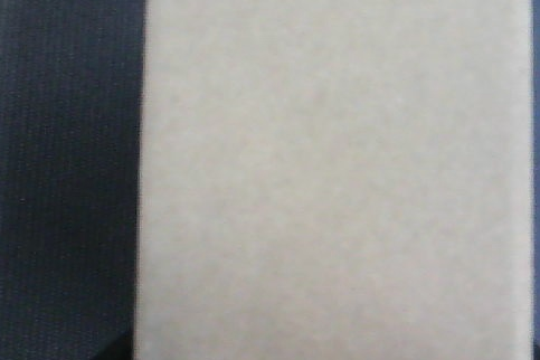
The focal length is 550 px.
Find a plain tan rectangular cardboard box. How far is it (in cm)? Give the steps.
Location: (334, 308)
Edge pixels: (141, 223), (530, 223)
Size in pixels = 530 - 141 = 389 px
Physical size ≈ 5.4 cm
Distance from the camera = focal length · physical size / size in pixels = 550 · 5.4 / 389 = 7.6 cm
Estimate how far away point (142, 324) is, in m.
0.076
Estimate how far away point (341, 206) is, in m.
0.077
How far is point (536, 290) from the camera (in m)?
0.270
